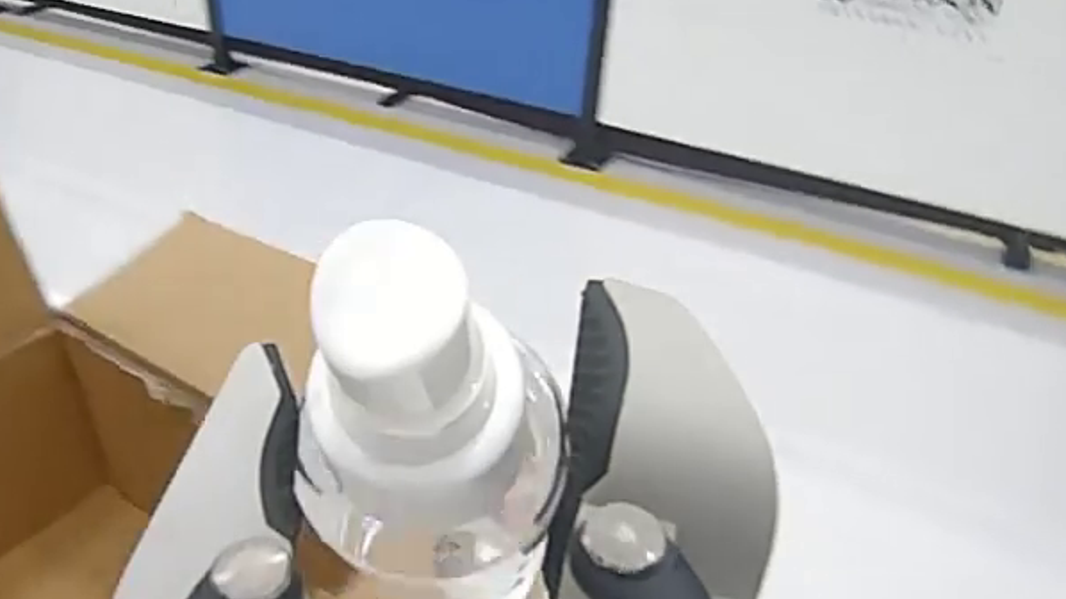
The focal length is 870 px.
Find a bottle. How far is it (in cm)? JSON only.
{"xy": [430, 421], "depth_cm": 9.3}
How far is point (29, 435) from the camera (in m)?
0.566
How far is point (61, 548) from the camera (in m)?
0.588
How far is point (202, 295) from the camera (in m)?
0.539
